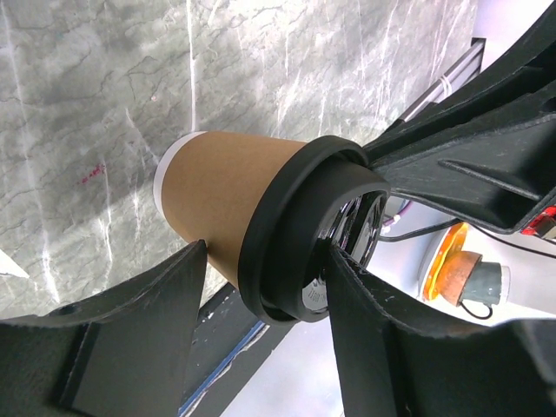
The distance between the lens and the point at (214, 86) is 0.193 m.
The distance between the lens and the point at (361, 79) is 0.308 m.
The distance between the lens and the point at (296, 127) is 0.262 m.
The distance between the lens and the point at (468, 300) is 0.731 m.
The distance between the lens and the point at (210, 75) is 0.189 m.
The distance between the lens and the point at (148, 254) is 0.200 m.
